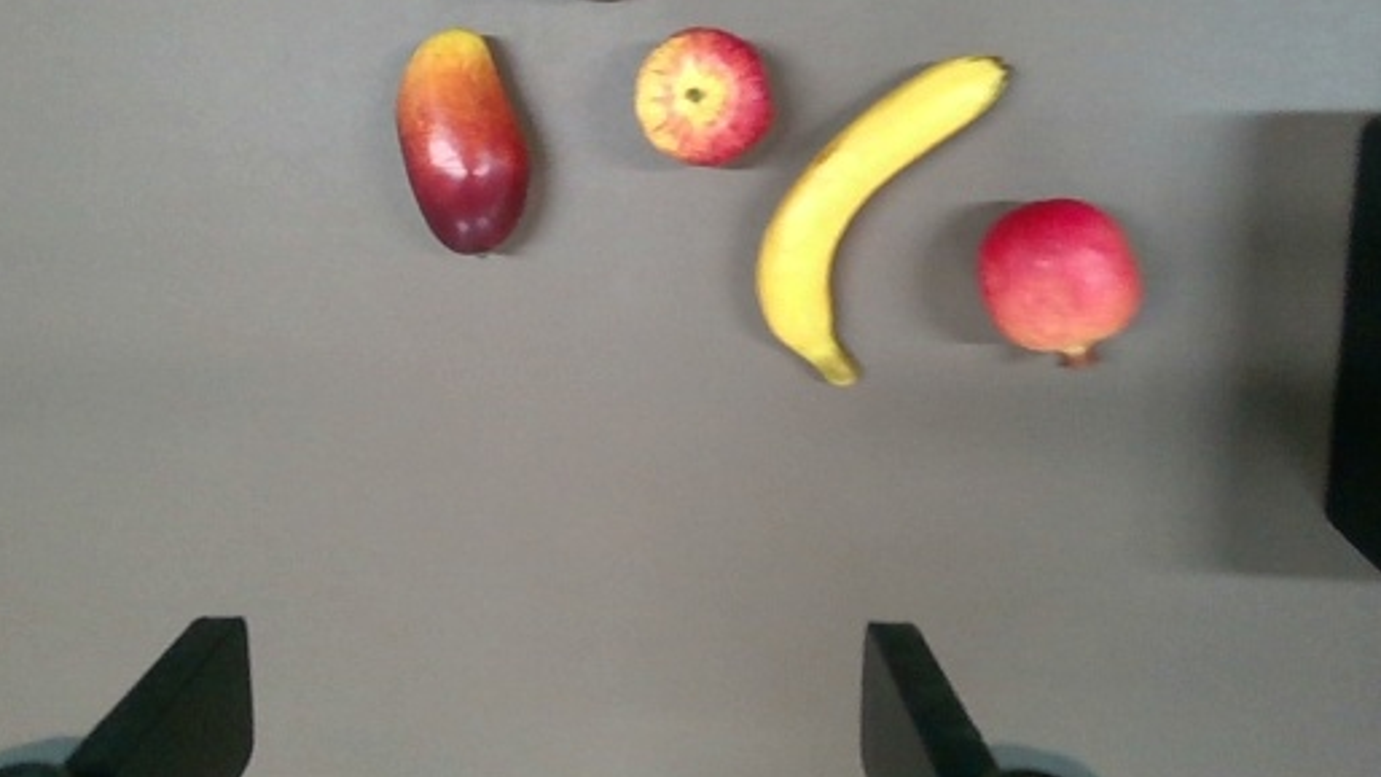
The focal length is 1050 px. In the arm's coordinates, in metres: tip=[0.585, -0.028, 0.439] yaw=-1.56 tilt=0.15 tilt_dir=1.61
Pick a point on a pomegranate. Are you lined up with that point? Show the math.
Pomegranate: pixel (1057, 264)
Spot straight below the gripper: (717, 319)
Offset right in the image ≈ 0.167 m
Offset up in the image ≈ 0.035 m
Image right, in the arm's axes = (cos(yaw), sin(yaw)) = (cos(-1.56), sin(-1.56)) = (0.011, -1.000)
Image up, in the arm's axes = (-sin(yaw), cos(yaw)) = (1.000, 0.011)
Move = offset right · image right + offset up · image up = 0.167 · (0.011, -1.000) + 0.035 · (1.000, 0.011) = (0.037, -0.167) m
Target = tip + move = (0.585, -0.028) + (0.037, -0.167) = (0.622, -0.195) m
Distance to move = √(0.037² + (-0.167)²) = 0.171 m
Lined up (within 0.02 m)? 0.171 ≥ 0.02, so no
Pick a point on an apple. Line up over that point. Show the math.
Apple: pixel (705, 98)
Spot straight below the gripper: (717, 319)
Offset right in the image ≈ -0.001 m
Offset up in the image ≈ 0.120 m
Image right, in the arm's axes = (cos(yaw), sin(yaw)) = (cos(-1.56), sin(-1.56)) = (0.011, -1.000)
Image up, in the arm's axes = (-sin(yaw), cos(yaw)) = (1.000, 0.011)
Move = offset right · image right + offset up · image up = -0.001 · (0.011, -1.000) + 0.120 · (1.000, 0.011) = (0.120, 0.002) m
Target = tip + move = (0.585, -0.028) + (0.120, 0.002) = (0.705, -0.026) m
Distance to move = √(0.120² + 0.002²) = 0.120 m
Lined up before moving (within 0.02 m)? 0.120 ≥ 0.02, so no
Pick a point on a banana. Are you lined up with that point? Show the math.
Banana: pixel (949, 95)
Spot straight below the gripper: (717, 319)
Offset right in the image ≈ 0.122 m
Offset up in the image ≈ 0.120 m
Image right, in the arm's axes = (cos(yaw), sin(yaw)) = (cos(-1.56), sin(-1.56)) = (0.011, -1.000)
Image up, in the arm's axes = (-sin(yaw), cos(yaw)) = (1.000, 0.011)
Move = offset right · image right + offset up · image up = 0.122 · (0.011, -1.000) + 0.120 · (1.000, 0.011) = (0.121, -0.121) m
Target = tip + move = (0.585, -0.028) + (0.121, -0.121) = (0.706, -0.149) m
Distance to move = √(0.121² + (-0.121)²) = 0.171 m
Lined up (within 0.02 m)? 0.171 ≥ 0.02, so no
